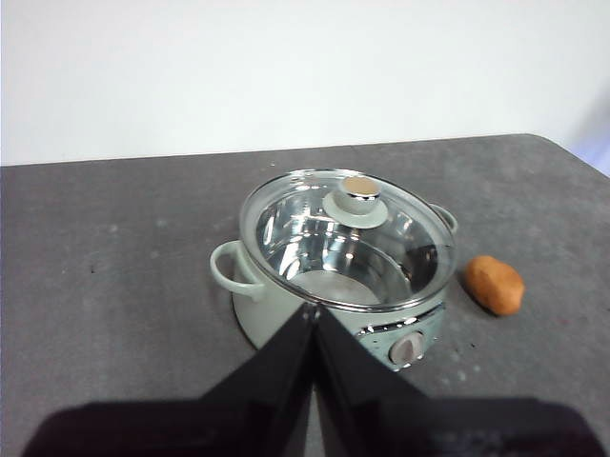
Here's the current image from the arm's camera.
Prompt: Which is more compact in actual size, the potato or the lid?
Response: potato

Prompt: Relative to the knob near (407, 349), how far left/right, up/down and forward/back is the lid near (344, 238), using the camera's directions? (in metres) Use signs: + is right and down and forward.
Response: -0.049, -0.105, +0.156

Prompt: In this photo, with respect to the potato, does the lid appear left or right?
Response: left

